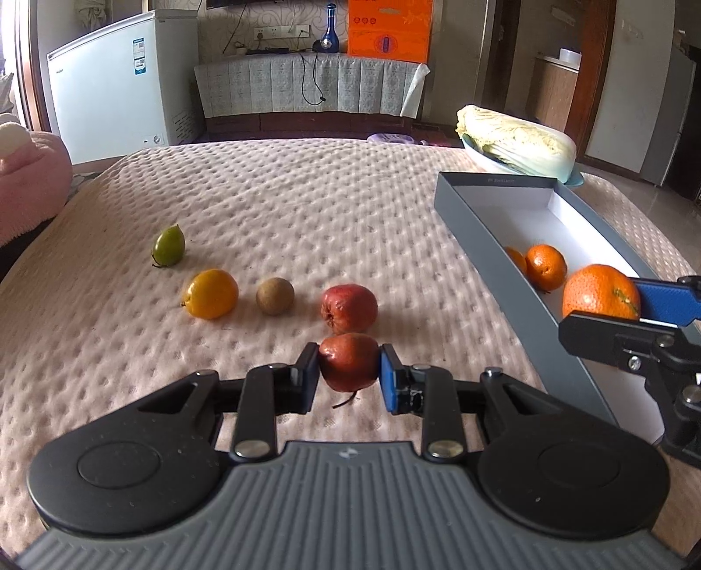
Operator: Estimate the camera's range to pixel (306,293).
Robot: I'd estimate 9.3 in.
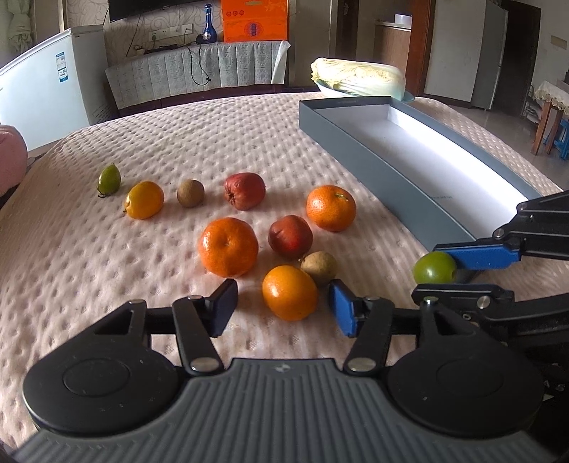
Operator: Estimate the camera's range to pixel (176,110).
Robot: I'd estimate 17.5 in.
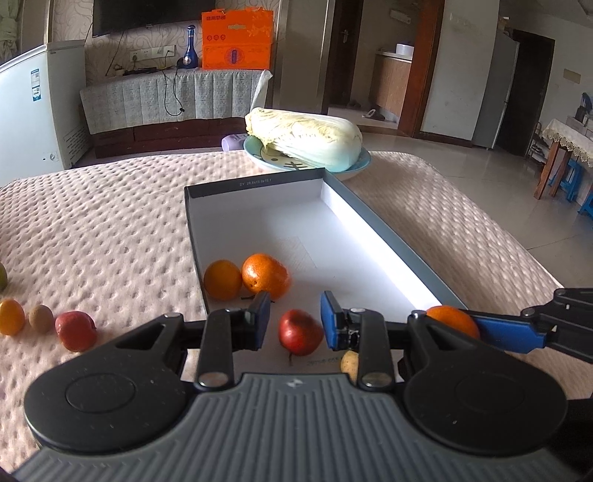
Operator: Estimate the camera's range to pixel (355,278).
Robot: I'd estimate 9.9 in.
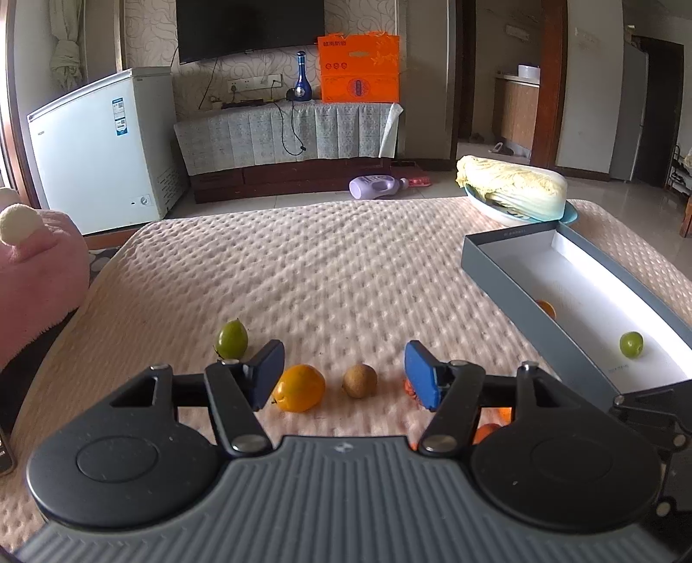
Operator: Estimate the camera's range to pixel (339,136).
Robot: I'd estimate 63.4 in.
